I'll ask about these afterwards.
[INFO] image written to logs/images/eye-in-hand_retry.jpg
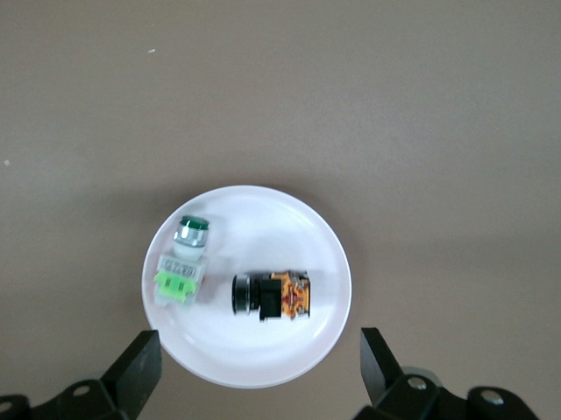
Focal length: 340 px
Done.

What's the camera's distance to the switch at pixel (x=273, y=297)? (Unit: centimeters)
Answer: The depth is 28.7 centimetres.
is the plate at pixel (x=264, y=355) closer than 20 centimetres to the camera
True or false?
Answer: false
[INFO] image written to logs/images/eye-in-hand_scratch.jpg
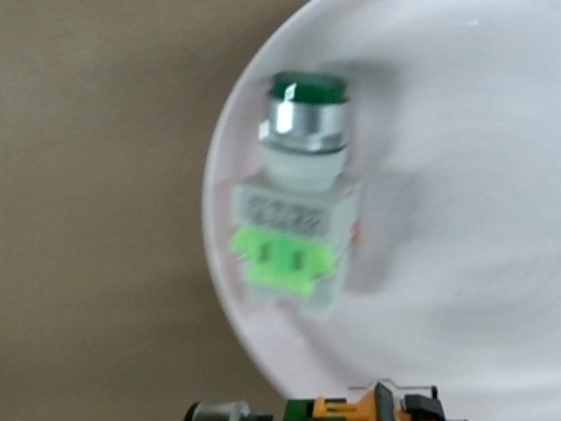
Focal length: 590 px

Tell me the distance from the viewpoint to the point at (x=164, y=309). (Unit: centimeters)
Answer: 26.1 centimetres from the camera.
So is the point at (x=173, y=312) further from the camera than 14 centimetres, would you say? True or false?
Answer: true
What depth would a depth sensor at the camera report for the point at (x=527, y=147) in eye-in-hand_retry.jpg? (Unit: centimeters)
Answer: The camera is 29.6 centimetres from the point at (x=527, y=147) in eye-in-hand_retry.jpg.
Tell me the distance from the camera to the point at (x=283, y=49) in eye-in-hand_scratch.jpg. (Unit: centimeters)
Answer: Close to 18.2 centimetres.
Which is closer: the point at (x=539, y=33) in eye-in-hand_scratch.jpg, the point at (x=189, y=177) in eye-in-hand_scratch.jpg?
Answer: Closer: the point at (x=539, y=33) in eye-in-hand_scratch.jpg
